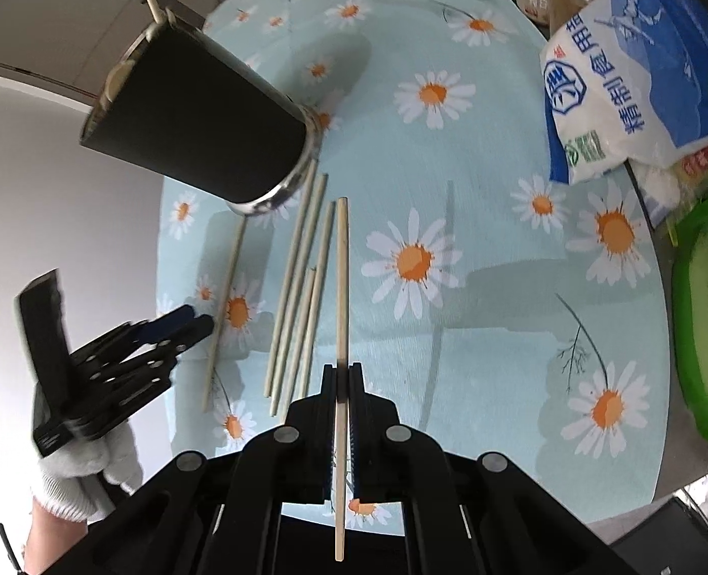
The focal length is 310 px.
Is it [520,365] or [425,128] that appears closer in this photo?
[520,365]

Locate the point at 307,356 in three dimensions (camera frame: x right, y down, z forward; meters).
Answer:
(-0.034, 0.050, 0.220)

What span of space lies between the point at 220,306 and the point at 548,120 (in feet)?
1.006

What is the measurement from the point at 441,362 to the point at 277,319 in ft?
0.415

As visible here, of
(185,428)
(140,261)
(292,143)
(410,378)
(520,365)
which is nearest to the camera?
(520,365)

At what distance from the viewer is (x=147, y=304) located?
1.270 meters

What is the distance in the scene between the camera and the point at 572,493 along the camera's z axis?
12.6 centimetres

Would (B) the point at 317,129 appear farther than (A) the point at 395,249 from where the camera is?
Yes

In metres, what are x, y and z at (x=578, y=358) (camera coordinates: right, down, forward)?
(0.131, 0.039, 0.142)

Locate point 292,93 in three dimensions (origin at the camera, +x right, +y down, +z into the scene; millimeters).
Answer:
(-59, -195, 264)

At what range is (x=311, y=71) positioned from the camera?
25.7 cm

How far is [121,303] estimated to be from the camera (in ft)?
3.732

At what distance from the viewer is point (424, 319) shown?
0.615ft

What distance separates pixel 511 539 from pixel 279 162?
0.251m

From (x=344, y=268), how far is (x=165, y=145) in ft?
0.457

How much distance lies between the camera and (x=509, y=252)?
0.168 meters

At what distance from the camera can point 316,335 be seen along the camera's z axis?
0.720 ft

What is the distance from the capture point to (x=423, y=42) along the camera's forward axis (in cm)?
20.6

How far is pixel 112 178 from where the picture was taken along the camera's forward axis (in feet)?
3.712

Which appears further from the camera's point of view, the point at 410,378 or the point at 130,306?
the point at 130,306

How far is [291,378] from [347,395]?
11.9 cm

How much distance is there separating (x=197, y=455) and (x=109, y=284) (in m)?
1.483

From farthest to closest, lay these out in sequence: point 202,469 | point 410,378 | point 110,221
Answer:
point 110,221
point 410,378
point 202,469
